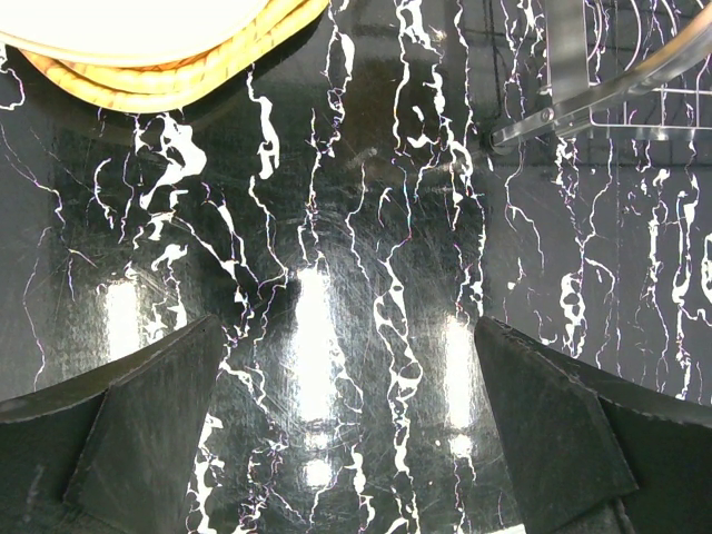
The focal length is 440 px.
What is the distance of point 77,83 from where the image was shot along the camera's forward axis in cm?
22.3

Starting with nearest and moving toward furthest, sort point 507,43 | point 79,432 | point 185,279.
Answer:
point 79,432 → point 185,279 → point 507,43

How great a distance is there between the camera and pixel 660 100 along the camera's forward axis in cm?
38.8

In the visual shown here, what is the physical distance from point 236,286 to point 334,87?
148 mm

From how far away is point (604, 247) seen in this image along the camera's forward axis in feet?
1.22

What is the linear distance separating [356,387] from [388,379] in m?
0.02

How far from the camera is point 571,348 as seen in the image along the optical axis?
1.186ft

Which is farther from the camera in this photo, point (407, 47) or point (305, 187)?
point (407, 47)

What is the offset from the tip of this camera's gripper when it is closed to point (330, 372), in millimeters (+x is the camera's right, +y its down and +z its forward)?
(-16, 50, 147)

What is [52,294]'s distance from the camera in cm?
24.3

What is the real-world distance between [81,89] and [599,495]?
274 mm

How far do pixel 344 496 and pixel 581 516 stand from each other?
25.1 cm

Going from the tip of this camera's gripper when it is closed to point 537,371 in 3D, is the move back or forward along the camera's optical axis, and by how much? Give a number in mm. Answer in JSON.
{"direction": "back", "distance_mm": 49}

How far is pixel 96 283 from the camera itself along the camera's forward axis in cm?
25.0

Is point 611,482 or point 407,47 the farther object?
point 407,47

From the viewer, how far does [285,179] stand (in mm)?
283

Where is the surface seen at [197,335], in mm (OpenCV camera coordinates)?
(-45, 18, 122)

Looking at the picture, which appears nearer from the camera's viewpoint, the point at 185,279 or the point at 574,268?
the point at 185,279

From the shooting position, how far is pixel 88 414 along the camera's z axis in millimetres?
72

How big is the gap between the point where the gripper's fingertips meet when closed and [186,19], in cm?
15.5

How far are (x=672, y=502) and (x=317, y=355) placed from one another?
0.799 feet

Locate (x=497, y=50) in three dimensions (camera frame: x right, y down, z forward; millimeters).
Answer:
(108, -171, 333)

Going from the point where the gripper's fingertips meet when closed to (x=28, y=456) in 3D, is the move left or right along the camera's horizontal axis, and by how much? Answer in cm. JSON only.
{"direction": "left", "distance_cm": 4.3}

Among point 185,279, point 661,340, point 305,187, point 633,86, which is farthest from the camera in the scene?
point 661,340

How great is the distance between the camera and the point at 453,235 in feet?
1.06

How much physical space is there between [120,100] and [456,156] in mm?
221

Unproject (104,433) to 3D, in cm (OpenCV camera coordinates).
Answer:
(-4.5, 2.9, 7.7)
